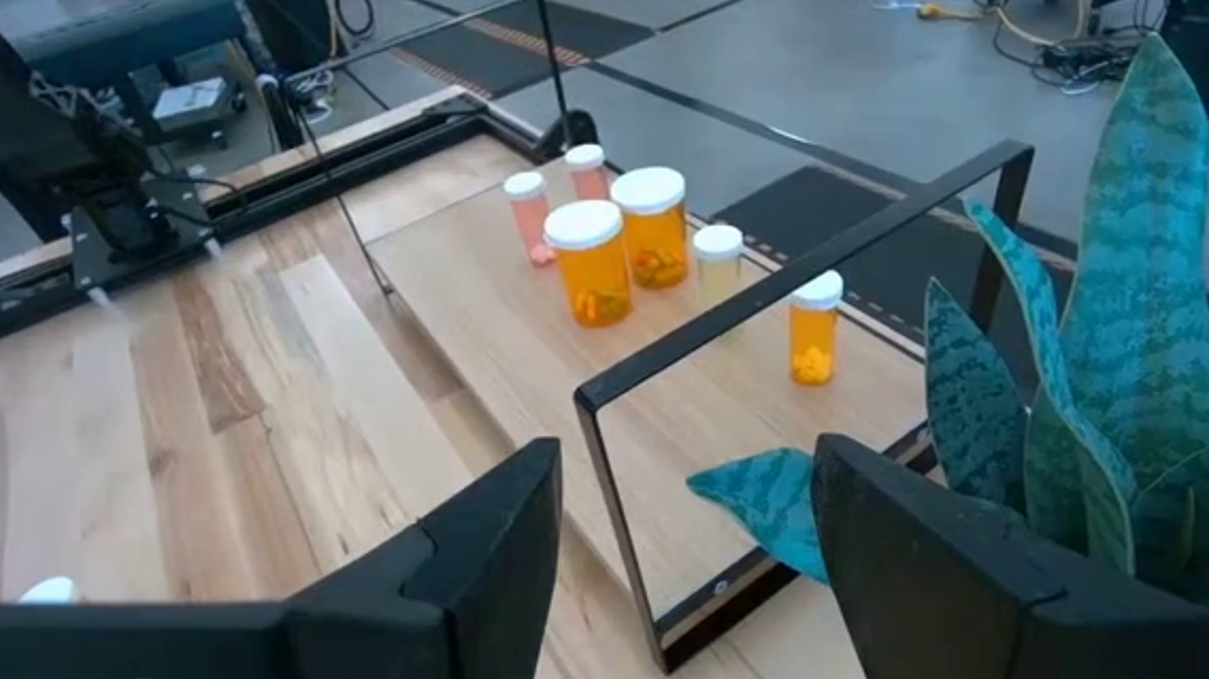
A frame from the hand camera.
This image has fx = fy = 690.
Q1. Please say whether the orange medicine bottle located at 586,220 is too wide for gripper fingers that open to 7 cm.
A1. no

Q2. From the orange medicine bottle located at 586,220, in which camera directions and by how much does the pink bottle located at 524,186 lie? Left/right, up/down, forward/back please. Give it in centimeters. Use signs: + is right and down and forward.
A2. [-4.4, -3.3, 5.7]

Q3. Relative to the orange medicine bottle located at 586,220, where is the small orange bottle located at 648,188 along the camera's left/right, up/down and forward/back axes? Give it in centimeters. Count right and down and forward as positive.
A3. [3.6, -2.3, 2.0]

